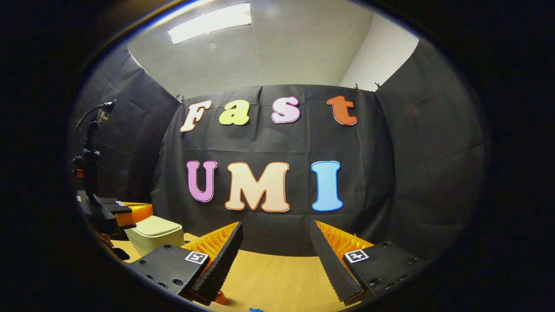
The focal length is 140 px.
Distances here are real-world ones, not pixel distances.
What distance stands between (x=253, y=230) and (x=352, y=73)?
264.1 centimetres

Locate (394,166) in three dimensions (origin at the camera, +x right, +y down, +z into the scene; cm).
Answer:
(73.5, 4.7, 62.4)

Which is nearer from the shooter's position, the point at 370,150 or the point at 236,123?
the point at 370,150

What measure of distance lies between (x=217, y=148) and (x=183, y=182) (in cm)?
39.8

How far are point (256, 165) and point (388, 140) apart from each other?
878mm

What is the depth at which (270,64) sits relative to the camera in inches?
71.45

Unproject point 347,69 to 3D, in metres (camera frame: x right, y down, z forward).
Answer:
(1.253, -1.820, 1.717)

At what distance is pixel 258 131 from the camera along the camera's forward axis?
87.1cm

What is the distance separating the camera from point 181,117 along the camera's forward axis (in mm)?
1039

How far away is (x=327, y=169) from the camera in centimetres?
70.6

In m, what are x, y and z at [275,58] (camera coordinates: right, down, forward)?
(-0.018, -1.874, 1.674)

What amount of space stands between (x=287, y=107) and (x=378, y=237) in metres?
1.158

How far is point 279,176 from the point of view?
74.4 centimetres

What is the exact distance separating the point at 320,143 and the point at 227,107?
30.65 inches

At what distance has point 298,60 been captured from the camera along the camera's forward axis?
1.695 meters

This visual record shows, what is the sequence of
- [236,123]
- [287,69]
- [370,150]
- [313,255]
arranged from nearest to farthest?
1. [313,255]
2. [370,150]
3. [236,123]
4. [287,69]

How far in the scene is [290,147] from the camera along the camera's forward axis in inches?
31.14

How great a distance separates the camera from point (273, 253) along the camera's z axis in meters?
0.620

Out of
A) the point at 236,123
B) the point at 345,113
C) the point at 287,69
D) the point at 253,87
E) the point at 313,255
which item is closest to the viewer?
the point at 313,255

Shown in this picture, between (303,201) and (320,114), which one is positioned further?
(320,114)

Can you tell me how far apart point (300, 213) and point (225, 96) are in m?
1.168

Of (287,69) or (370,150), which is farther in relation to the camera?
(287,69)

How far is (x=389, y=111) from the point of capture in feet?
2.166
